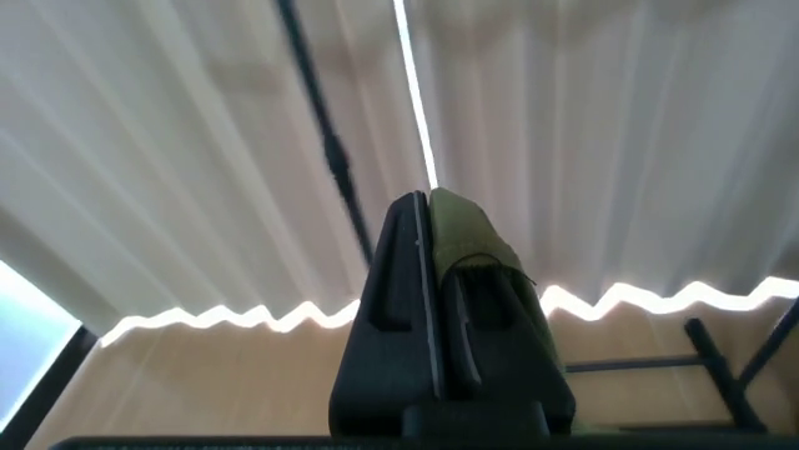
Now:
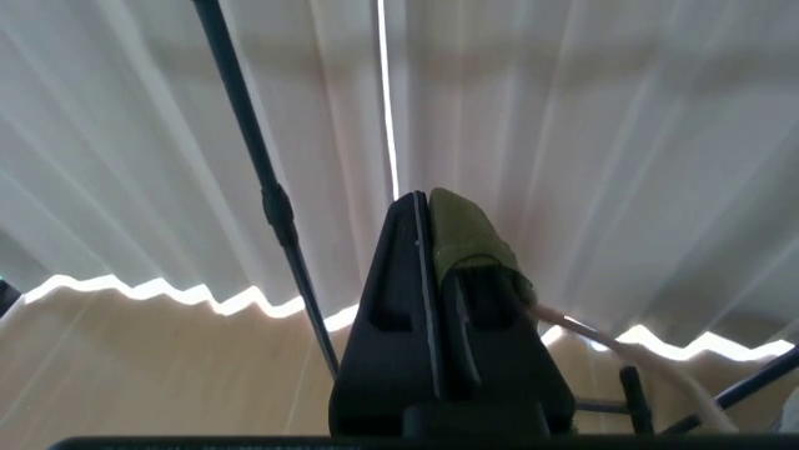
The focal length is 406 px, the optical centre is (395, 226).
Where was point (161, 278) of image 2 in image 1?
[222, 304]
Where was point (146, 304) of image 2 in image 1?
[210, 332]
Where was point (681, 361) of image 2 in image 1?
[749, 310]
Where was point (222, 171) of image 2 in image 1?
[273, 179]
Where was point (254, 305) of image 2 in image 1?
[309, 320]
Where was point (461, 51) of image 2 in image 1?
[472, 21]
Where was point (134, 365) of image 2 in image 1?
[205, 389]
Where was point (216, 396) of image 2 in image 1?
[286, 406]
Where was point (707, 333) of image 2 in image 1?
[768, 277]
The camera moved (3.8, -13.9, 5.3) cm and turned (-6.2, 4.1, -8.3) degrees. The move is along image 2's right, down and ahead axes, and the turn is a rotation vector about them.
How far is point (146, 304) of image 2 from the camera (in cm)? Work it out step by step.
Same point in image 1: (210, 332)
Lens distortion: small
Corrected for the turn = (210, 332) rotated by (6.2, -4.1, 8.3) degrees = (167, 259)
Parallax in y = 259 − 304 = -45 px
Pixels from centre = 259 − 226 = 33 px
Depth = (focal length × move down − pixels from centre × move ahead) / parallax = (406 × (-13.9) − 33 × 5.3) / (-45) = (-5643.4 − 174.9) / (-45) = -5818.3 / (-45) = 129.3 cm
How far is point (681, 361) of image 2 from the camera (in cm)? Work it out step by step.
Same point in image 1: (749, 310)
Lens distortion: small
Corrected for the turn = (749, 310) rotated by (6.2, -4.1, 8.3) degrees = (683, 306)
Parallax in y = 306 − 361 = -55 px
Pixels from centre = 306 − 226 = 80 px
Depth = (focal length × move down − pixels from centre × move ahead) / parallax = (406 × (-13.9) − 80 × 5.3) / (-55) = (-5643.4 − 424) / (-55) = -6067.4 / (-55) = 110.3 cm
